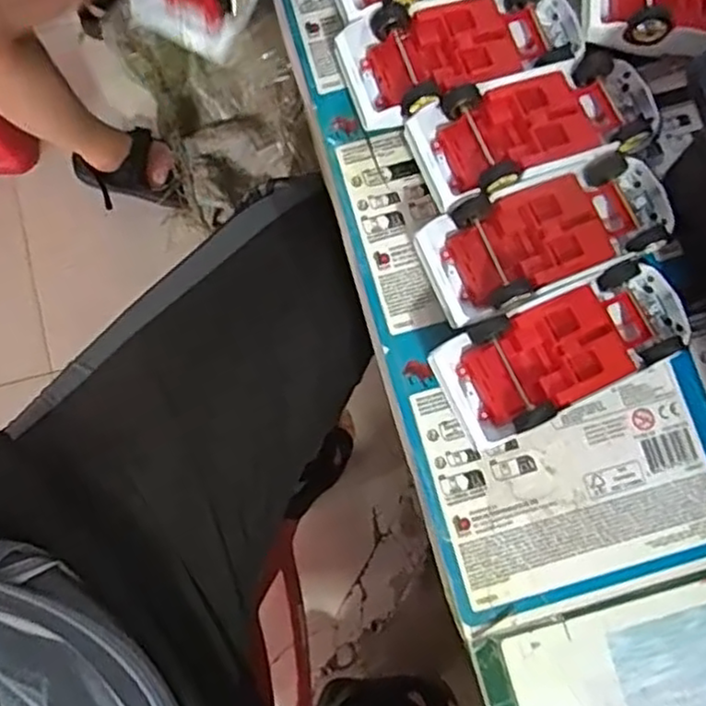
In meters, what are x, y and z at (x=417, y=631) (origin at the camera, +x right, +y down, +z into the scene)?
(0.096, 0.411, 0.998)

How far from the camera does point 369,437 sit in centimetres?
107.8

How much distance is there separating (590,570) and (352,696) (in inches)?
25.32

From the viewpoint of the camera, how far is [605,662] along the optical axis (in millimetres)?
321

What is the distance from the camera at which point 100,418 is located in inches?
17.83

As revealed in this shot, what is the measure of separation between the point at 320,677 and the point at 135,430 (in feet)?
2.26

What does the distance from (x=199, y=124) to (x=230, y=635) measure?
2.676 feet

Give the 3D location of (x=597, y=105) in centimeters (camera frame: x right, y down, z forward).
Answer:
(13.0, -13.1, 36.0)

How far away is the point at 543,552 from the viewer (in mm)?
331

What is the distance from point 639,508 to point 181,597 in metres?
0.29

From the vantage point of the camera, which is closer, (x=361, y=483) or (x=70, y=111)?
(x=70, y=111)

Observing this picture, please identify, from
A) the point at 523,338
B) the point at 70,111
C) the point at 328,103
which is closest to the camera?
the point at 523,338

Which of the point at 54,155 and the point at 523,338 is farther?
the point at 54,155

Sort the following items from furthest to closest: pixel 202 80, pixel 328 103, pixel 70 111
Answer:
pixel 202 80, pixel 70 111, pixel 328 103

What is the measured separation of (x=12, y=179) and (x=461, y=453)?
40.60 inches

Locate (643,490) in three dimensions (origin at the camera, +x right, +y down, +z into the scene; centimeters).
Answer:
(14.4, 6.8, 33.5)

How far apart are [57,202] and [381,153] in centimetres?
89.4

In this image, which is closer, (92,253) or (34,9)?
(34,9)

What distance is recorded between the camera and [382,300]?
0.35 metres

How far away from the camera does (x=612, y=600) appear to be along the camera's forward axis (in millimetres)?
326

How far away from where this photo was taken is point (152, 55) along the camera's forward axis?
104.3cm

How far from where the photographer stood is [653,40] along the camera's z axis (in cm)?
35.0

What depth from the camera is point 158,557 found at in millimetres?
446
